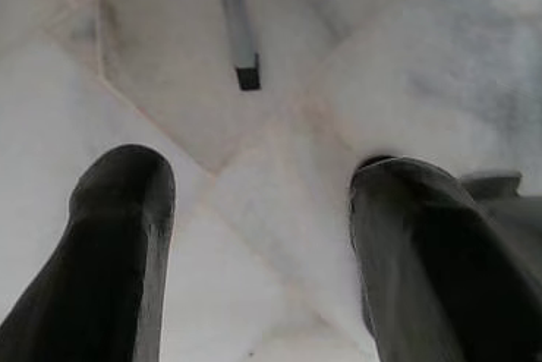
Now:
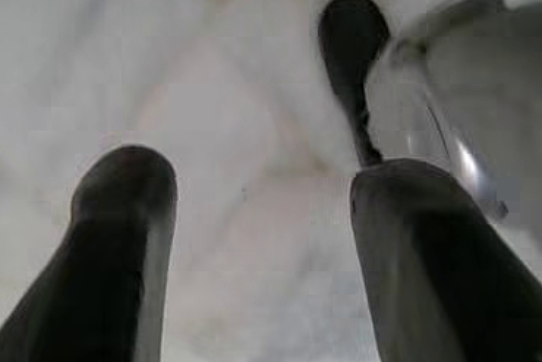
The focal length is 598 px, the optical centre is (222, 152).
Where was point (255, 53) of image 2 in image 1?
[253, 218]
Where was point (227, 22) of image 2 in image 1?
[225, 190]
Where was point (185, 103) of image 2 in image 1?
[188, 266]
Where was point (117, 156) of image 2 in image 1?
on the gripper
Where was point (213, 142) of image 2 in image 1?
[216, 303]
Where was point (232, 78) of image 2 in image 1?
[232, 242]
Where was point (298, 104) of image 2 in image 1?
[297, 266]
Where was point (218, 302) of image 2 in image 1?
out of view
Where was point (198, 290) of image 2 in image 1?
out of view
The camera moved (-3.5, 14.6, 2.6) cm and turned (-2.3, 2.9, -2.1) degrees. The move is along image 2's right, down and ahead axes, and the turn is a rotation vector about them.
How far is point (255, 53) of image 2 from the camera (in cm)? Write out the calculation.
In image 1: (253, 218)
Lens distortion: small
Without the rotation = (253, 218) rotated by (2.3, -2.9, 2.1) degrees = (221, 194)
Disparity in y = 194 − 53 = 141 px
Pixels from centre = 194 − 152 = 42 px
Depth = (focal length × move down − pixels from centre × move ahead) / disparity = (598 × 14.6 − 42 × 2.6) / 141 = (8730.8 − 109.2) / 141 = 8621.6 / 141 = 61.1 cm
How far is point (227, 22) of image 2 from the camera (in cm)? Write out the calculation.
In image 1: (225, 190)
Lens distortion: small
Without the rotation = (225, 190) rotated by (2.3, -2.9, 2.1) degrees = (194, 166)
Disparity in y = 166 − 22 = 144 px
Pixels from centre = 166 − 152 = 14 px
Depth = (focal length × move down − pixels from centre × move ahead) / disparity = (598 × 14.6 − 14 × 2.6) / 144 = (8730.8 − 36.4) / 144 = 8694.4 / 144 = 60.4 cm
